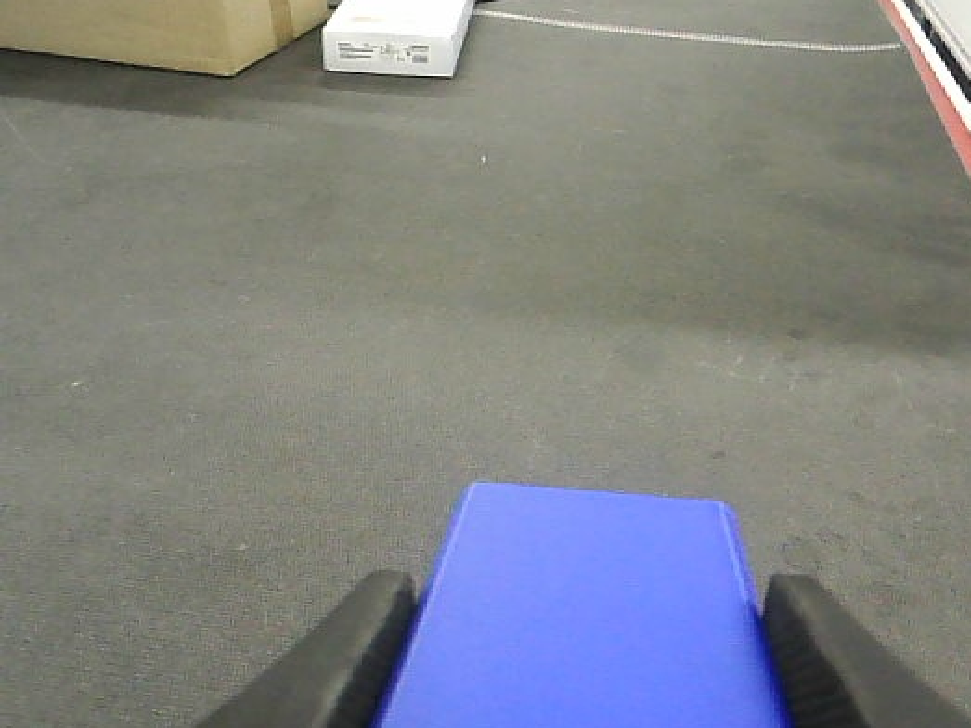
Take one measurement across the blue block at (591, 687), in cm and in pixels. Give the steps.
Actual size ≈ 4.2 cm
Edge pixels: (397, 682), (777, 692)
Size in pixels = √((777 - 397)² + (692 - 682)²) = 380 px
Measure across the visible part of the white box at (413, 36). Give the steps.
Actual size ≈ 14.9 cm
Edge pixels: (323, 36), (463, 36)
Size in pixels = 463 - 323 = 140 px
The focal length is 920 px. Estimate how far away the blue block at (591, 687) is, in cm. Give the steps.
Depth = focal length · actual size / size in pixels = 920 · 4.2 / 380 = 10.2 cm
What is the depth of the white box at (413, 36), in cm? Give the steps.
Depth = focal length · actual size / size in pixels = 920 · 14.9 / 140 = 97.9 cm
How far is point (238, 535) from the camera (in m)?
0.457
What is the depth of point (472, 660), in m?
0.103
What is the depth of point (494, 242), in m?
0.725
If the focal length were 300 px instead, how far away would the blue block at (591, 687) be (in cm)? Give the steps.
Depth = focal length · actual size / size in pixels = 300 · 4.2 / 380 = 3.3 cm
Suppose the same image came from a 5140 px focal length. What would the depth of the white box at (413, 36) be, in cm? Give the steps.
Depth = focal length · actual size / size in pixels = 5140 · 14.9 / 140 = 547.0 cm
